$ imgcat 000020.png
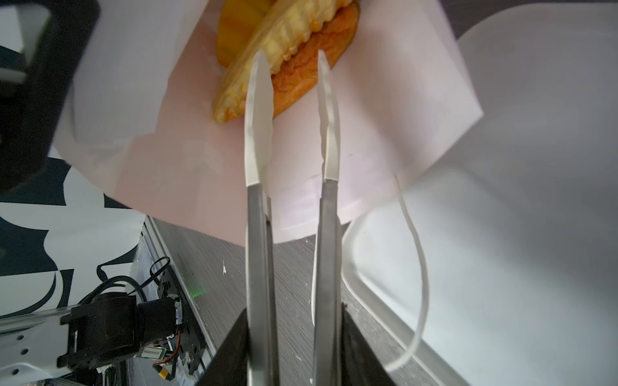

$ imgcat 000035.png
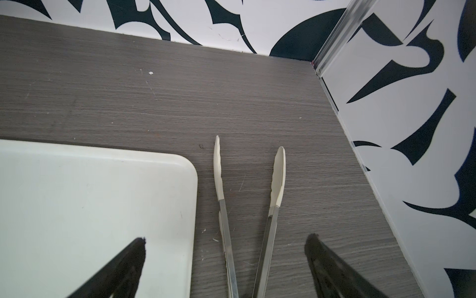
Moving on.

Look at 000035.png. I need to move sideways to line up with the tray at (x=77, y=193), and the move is 179mm left.
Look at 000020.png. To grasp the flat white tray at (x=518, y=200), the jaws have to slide right.
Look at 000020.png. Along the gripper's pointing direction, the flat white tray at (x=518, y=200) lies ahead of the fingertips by 56mm.
